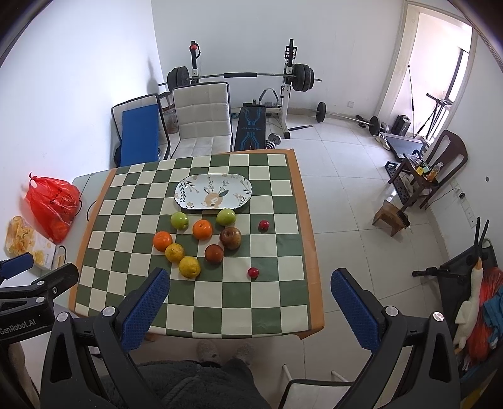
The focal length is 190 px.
**Question:** Hey, could you tell me where the brownish apple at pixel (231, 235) sits relative to the gripper camera? Give me x, y, z in mm, with the axes defined as x forward, y right, z up.
**Answer:** [523, -50, -58]

